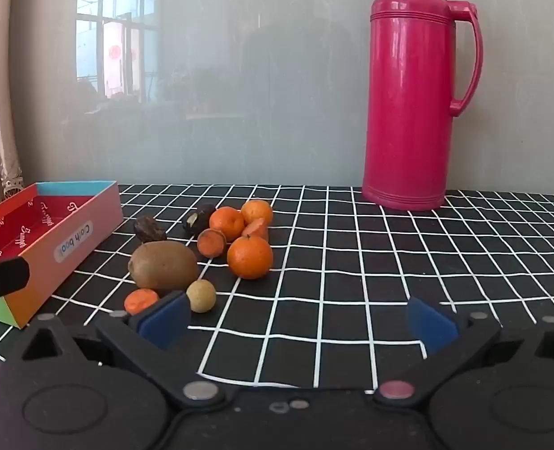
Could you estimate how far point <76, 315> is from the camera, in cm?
~25 centimetres.

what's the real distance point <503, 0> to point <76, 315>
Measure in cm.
~76 centimetres.

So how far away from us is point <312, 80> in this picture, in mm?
~510 millimetres.

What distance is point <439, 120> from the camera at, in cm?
~40 centimetres.

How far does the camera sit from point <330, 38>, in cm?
~48 centimetres.

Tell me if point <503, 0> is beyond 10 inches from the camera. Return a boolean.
True

